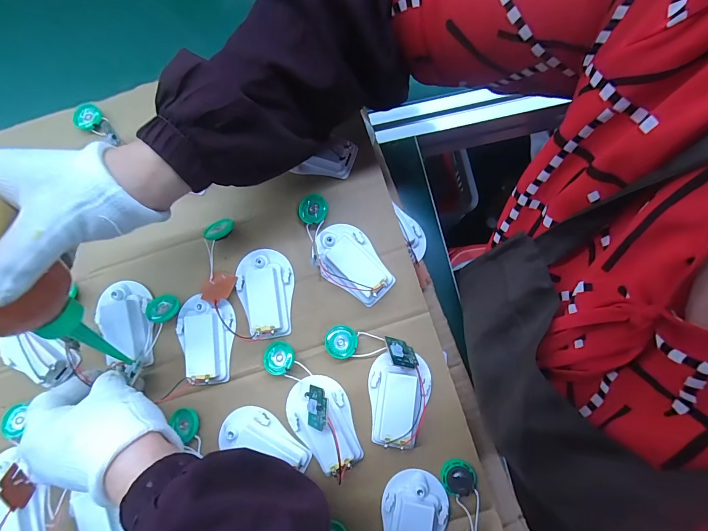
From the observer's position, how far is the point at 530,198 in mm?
237

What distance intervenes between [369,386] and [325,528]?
4.52 inches

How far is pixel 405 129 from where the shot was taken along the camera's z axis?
39.5cm

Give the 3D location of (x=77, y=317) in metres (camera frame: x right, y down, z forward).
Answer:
(-0.197, 0.037, 0.249)

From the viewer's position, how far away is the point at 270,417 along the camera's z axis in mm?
305

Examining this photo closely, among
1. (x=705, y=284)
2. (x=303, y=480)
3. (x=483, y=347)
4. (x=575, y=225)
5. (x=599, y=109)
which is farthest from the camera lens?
(x=483, y=347)

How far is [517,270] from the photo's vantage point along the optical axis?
0.253 meters

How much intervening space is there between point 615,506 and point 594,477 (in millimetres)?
15

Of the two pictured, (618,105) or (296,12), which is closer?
(618,105)

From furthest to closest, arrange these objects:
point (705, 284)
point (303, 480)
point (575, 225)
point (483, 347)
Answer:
1. point (483, 347)
2. point (303, 480)
3. point (575, 225)
4. point (705, 284)

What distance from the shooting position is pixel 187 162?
0.227m

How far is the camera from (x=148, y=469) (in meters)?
0.206

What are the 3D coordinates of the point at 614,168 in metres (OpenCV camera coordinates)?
(0.138, -0.051, 0.184)

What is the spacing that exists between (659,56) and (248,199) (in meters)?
0.301

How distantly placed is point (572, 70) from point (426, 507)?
327 mm

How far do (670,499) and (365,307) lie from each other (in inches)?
8.70

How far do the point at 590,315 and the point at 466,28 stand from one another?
189 mm

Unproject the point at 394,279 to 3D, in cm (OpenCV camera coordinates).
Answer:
(3.8, 1.3, 32.0)

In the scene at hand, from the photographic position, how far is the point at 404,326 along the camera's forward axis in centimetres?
31.8

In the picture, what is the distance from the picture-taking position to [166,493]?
7.51 inches

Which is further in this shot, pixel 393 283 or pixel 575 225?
pixel 393 283

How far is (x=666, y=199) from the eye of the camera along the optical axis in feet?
0.553

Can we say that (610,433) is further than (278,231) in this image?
No
